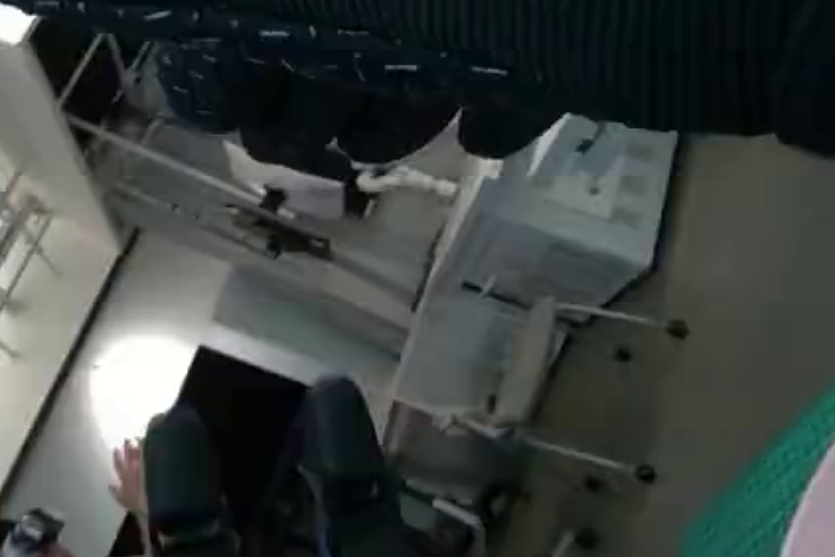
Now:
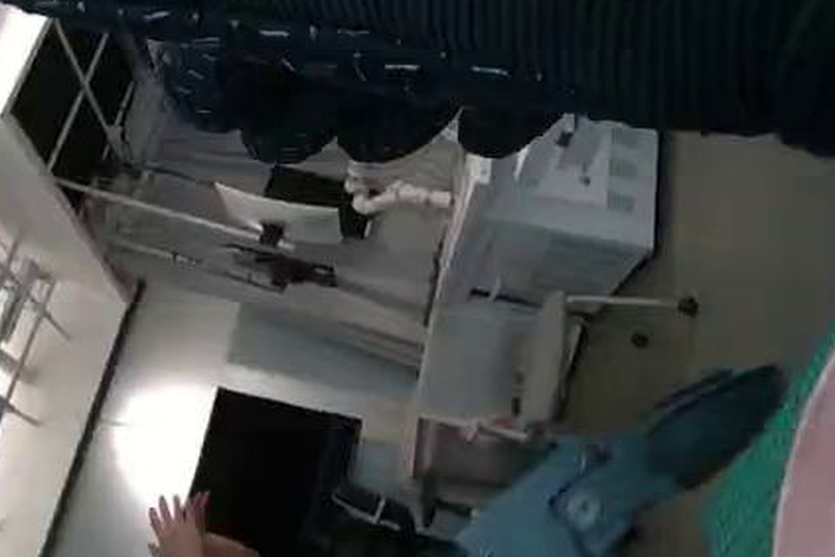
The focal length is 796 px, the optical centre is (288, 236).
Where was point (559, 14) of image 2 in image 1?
on the gripper
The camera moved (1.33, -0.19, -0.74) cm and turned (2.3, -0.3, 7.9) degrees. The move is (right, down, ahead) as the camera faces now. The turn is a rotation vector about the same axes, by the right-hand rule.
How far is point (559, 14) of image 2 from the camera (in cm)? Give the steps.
In image 1: it moves with the camera, so can't triangulate
Depth ≈ 7.5 cm
